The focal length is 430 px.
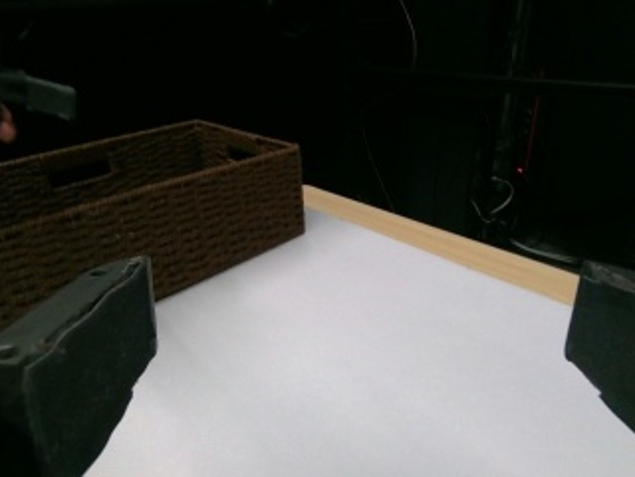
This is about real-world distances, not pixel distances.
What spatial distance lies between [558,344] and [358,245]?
252mm

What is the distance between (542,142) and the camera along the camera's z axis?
1.647 meters

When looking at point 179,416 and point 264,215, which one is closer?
point 179,416

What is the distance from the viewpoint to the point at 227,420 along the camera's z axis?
1.074ft

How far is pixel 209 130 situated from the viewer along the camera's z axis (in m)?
0.676

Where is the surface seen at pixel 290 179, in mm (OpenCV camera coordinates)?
(-34, -73, 541)

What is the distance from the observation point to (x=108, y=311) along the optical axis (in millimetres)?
73

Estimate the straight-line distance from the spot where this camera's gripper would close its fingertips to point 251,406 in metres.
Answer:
0.264

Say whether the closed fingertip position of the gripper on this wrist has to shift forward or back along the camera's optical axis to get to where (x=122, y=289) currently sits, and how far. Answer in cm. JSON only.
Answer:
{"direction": "back", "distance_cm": 3.6}

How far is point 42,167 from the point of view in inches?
22.56

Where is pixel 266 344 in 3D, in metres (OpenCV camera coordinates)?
(-0.047, 0.098, 0.399)

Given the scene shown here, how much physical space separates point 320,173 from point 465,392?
1.269m

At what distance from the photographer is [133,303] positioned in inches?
3.16

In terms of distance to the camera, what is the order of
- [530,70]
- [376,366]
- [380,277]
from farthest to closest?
[530,70] → [380,277] → [376,366]

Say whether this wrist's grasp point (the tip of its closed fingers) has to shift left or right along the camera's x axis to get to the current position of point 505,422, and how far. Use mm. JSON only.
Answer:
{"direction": "right", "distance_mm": 126}

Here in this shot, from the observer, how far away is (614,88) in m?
0.925

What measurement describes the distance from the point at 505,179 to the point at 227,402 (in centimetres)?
166.6

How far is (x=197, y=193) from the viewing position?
0.458 m

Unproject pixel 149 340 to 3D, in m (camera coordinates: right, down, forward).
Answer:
(-0.034, 0.021, 0.087)

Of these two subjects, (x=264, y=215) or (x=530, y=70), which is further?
(x=530, y=70)

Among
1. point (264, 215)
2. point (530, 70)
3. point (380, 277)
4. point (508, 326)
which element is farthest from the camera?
point (530, 70)

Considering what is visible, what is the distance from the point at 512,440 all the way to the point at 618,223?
1.349 meters

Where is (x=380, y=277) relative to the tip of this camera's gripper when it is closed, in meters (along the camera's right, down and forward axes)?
(0.061, 0.037, 0.373)

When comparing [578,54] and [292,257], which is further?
[578,54]

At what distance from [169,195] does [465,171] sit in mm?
1263

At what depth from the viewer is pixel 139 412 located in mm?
338

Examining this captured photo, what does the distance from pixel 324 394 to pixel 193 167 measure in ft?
1.627
